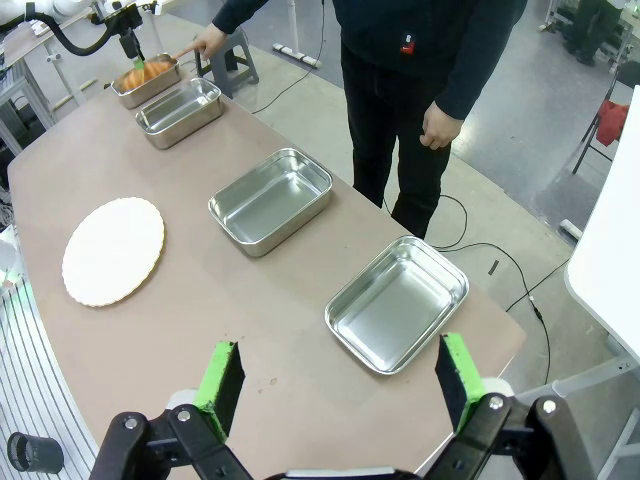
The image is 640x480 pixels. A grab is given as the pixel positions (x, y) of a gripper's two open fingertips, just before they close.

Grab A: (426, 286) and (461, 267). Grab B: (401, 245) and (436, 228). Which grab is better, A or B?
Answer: A

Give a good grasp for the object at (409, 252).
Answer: [[424, 321], [441, 340]]

